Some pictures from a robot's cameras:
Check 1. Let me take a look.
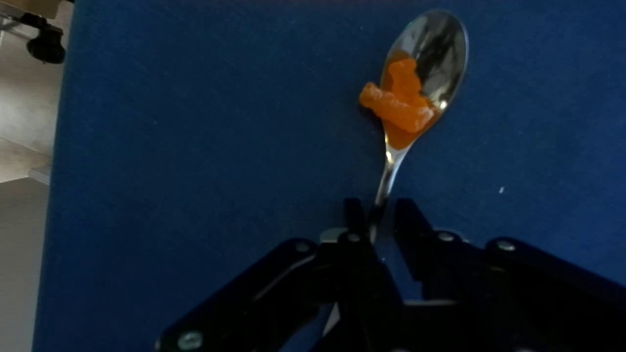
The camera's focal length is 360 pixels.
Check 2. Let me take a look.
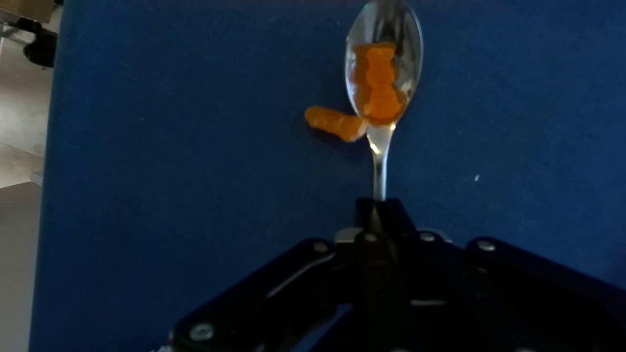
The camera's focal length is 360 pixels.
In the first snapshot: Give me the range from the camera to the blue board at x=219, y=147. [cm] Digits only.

17.2

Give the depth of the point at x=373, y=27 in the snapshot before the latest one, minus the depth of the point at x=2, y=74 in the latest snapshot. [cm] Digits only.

-82.2

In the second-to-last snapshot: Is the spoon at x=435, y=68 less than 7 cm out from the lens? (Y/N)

N

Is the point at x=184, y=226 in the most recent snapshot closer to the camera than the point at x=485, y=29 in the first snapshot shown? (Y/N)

N

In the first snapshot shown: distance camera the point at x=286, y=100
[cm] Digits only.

16.6

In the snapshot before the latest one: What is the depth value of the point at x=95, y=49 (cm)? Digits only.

16.8

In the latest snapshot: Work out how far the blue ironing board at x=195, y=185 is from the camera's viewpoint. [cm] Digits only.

18.3

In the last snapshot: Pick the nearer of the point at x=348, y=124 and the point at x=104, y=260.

point at x=348, y=124

